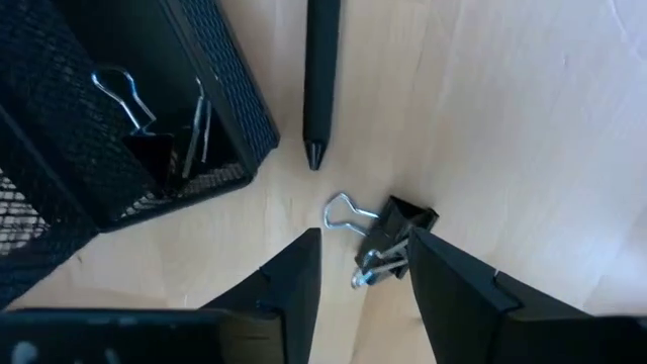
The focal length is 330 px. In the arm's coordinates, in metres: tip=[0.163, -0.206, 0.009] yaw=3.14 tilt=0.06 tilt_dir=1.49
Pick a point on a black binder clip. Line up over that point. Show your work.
Black binder clip: at (389, 243)
Going straight down, the gripper lands at: (352, 211)
Offset right in the picture ≈ 0.014 m
Offset up in the picture ≈ -0.008 m
Picture right, in the arm's axes = (cos(yaw), sin(yaw)) = (cos(3.14), sin(3.14)) = (-1.000, 0.002)
Picture up, in the arm's axes = (-sin(yaw), cos(yaw)) = (-0.002, -1.000)
Move = offset right × picture right + offset up × picture up = 0.014 × (-1.000, 0.002) + (-0.008) × (-0.002, -1.000) = (-0.014, 0.008) m
Goal = tip + move = (0.163, -0.206) + (-0.014, 0.008) = (0.149, -0.198) m
Distance to move = √((-0.014)² + 0.008²) = 0.016 m
Lined up to begin with (within 0.02 m)? 0.016 < 0.02, so yes
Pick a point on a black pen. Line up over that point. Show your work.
Black pen: at (321, 75)
Going straight down, the gripper lands at: (352, 211)
Offset right in the picture ≈ -0.011 m
Offset up in the picture ≈ 0.052 m
Picture right, in the arm's axes = (cos(yaw), sin(yaw)) = (cos(3.14), sin(3.14)) = (-1.000, 0.002)
Picture up, in the arm's axes = (-sin(yaw), cos(yaw)) = (-0.002, -1.000)
Move = offset right × picture right + offset up × picture up = -0.011 × (-1.000, 0.002) + 0.052 × (-0.002, -1.000) = (0.011, -0.052) m
Goal = tip + move = (0.163, -0.206) + (0.011, -0.052) = (0.174, -0.258) m
Distance to move = √(0.011² + (-0.052)²) = 0.053 m
Lined up to begin with (within 0.02 m)? 0.053 ≥ 0.02, so no
